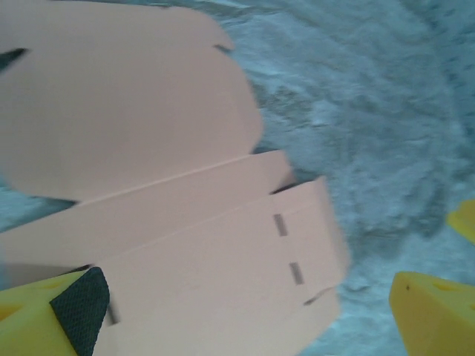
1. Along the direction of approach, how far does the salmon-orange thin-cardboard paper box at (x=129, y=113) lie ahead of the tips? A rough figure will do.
About 6 inches, forward only.
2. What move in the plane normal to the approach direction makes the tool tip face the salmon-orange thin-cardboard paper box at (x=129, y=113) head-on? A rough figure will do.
Approximately 4 inches left and 1 inch up.
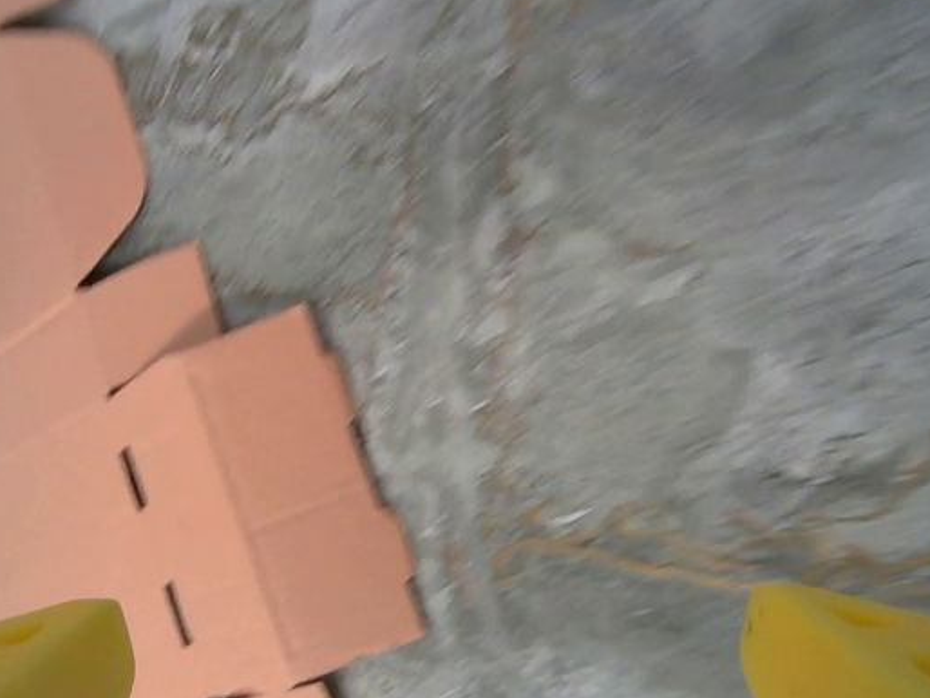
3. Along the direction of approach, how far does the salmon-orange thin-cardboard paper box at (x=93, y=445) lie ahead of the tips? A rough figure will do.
About 5 inches, forward only.
